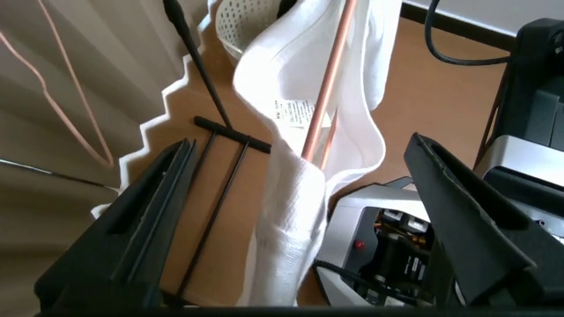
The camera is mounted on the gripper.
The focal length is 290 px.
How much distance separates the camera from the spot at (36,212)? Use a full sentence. In this image, the depth of the spot at (36,212) is roughly 0.93 metres.
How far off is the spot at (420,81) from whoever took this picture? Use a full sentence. The spot at (420,81) has a depth from the camera of 1.38 metres.
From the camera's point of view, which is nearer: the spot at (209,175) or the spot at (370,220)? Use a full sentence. Depth-wise, of the spot at (209,175) and the spot at (370,220), the nearer is the spot at (370,220).
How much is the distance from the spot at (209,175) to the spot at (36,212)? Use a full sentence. distance from the spot at (209,175) to the spot at (36,212) is roughly 0.61 metres
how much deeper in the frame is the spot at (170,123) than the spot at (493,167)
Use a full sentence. The spot at (170,123) sits deeper in the scene than the spot at (493,167), by 0.96 metres.
